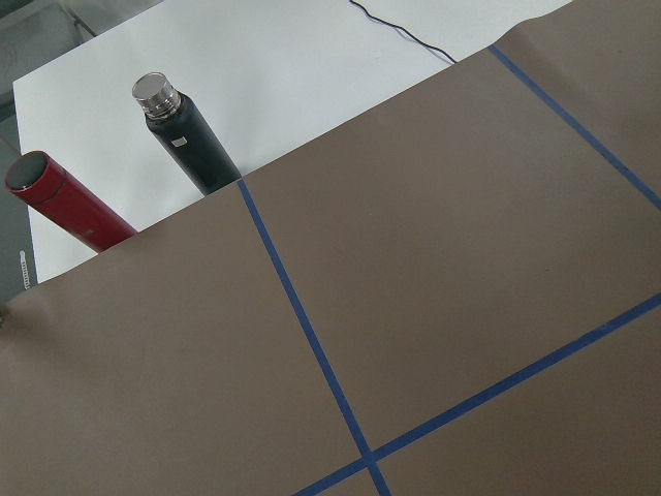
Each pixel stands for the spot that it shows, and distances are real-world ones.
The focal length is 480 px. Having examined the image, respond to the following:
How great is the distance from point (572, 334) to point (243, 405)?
0.35m

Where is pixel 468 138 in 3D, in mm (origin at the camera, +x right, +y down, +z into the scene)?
(175, -143, 613)

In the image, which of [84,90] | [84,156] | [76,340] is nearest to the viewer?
[76,340]

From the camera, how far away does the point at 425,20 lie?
882mm

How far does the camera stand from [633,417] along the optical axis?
434 mm

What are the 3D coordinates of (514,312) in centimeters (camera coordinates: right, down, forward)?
(19.2, 6.4, 50.1)

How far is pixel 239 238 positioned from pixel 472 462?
1.224 ft

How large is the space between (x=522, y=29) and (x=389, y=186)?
1.017ft

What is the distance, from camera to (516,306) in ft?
1.65

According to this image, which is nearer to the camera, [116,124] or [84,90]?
[116,124]

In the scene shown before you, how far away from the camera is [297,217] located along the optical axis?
0.62m

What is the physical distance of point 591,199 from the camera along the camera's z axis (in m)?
0.54

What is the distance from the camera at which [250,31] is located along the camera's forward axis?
3.233 ft

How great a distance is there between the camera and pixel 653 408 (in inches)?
17.09

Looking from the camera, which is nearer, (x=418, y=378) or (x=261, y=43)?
(x=418, y=378)

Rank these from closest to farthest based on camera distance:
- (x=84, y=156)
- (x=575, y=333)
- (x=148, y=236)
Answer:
(x=575, y=333), (x=148, y=236), (x=84, y=156)

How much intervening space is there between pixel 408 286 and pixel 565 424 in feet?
0.66

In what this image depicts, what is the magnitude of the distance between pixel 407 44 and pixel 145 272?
59.8 centimetres

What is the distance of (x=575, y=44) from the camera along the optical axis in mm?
643

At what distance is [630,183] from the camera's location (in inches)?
21.14

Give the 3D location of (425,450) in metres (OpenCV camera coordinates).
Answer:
(0.090, 0.192, 0.462)

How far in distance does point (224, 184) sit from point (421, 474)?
0.50 m

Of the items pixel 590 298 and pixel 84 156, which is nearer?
pixel 590 298
